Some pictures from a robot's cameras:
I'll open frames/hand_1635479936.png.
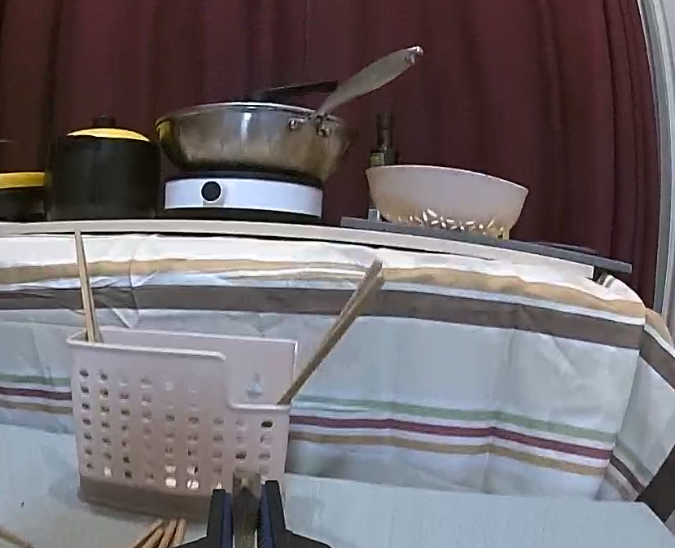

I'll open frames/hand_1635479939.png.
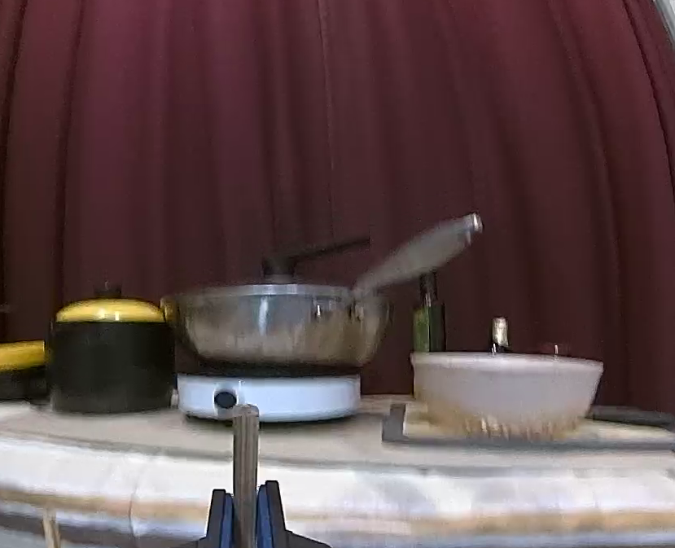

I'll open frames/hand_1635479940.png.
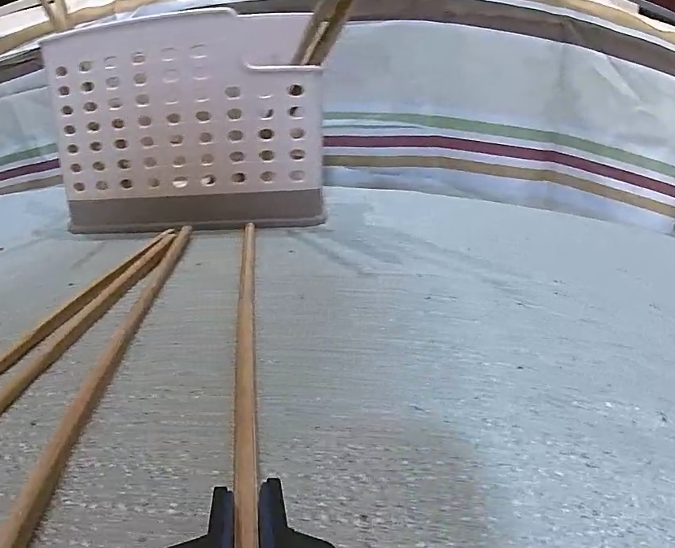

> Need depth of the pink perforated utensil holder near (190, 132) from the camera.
30.0 centimeters
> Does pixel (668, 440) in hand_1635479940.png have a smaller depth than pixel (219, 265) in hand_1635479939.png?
yes
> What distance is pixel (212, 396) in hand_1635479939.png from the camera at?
55.7 centimeters
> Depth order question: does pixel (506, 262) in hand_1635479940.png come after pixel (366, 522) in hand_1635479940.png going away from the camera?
yes
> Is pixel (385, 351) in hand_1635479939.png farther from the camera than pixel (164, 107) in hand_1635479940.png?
yes
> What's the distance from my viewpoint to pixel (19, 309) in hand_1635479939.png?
102.8 centimeters
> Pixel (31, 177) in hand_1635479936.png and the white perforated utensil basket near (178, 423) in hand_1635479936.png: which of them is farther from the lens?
pixel (31, 177) in hand_1635479936.png
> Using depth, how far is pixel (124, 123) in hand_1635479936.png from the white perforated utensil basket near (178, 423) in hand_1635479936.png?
98.3 centimeters
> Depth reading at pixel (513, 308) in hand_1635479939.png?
93.3 centimeters
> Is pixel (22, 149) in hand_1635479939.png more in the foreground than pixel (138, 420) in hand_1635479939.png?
no
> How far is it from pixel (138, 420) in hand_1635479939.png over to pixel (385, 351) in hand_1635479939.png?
48.2 centimeters
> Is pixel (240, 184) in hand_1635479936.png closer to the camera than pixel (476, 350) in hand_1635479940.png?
no
